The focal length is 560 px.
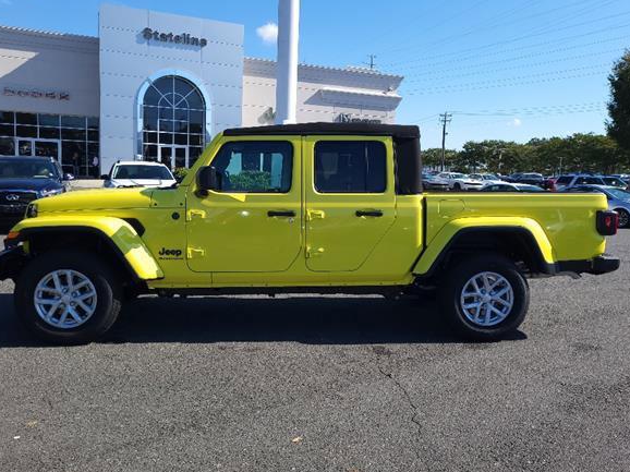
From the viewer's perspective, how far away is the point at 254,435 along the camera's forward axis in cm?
346

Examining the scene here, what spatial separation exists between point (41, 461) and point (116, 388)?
1.01 metres

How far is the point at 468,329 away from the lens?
5.28m

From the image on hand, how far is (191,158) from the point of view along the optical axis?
1527 inches

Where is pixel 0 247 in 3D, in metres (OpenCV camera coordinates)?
(-5.88, 0.22, 10.39)

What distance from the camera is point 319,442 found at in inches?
133

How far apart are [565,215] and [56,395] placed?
15.3 ft

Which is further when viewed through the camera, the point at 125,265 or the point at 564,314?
the point at 564,314

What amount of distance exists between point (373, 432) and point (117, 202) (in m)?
3.13

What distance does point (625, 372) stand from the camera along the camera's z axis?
462 cm

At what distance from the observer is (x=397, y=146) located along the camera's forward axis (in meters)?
5.40

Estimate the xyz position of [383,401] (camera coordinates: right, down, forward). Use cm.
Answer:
(48, 117, 397)

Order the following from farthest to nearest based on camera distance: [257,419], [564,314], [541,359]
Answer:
1. [564,314]
2. [541,359]
3. [257,419]

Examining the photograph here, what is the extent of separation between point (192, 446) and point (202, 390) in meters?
0.81

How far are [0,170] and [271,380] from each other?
11.8 meters

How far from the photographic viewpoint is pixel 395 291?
5.43 metres

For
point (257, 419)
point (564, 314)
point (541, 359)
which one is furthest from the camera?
point (564, 314)

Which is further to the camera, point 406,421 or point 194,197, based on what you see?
point 194,197

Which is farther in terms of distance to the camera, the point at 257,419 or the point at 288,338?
the point at 288,338

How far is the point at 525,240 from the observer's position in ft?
17.5

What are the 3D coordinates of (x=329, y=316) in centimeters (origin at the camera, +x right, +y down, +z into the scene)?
(16, 89, 622)

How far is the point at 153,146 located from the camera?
37.3m

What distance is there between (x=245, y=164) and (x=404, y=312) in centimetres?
263
